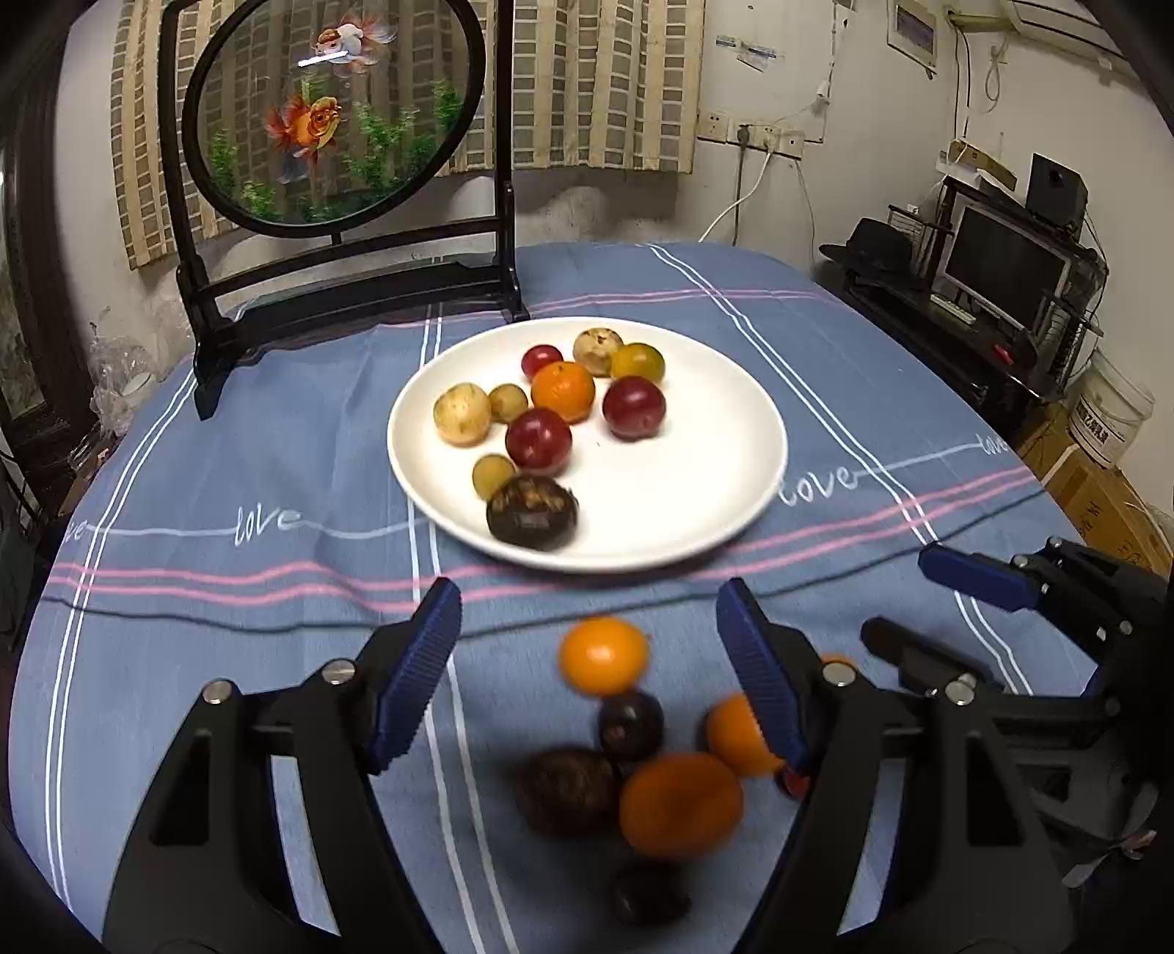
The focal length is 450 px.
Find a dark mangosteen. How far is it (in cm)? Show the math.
Pixel: (533, 511)
Opposite edges: (486, 505), (577, 519)
Span in pixels = sqrt((577 - 486)^2 + (519 - 505)^2) = 92 px
Real span ≈ 4.5 cm
Distance = focal length * real span / span in pixels = 450 * 4.5 / 92 = 22.0 cm
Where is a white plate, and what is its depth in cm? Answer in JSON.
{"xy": [698, 514], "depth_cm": 25.2}
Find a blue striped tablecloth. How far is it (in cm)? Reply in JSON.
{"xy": [257, 441], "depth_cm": 29.0}
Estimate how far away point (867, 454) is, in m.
0.294
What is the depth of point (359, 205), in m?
0.334
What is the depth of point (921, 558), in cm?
15.1
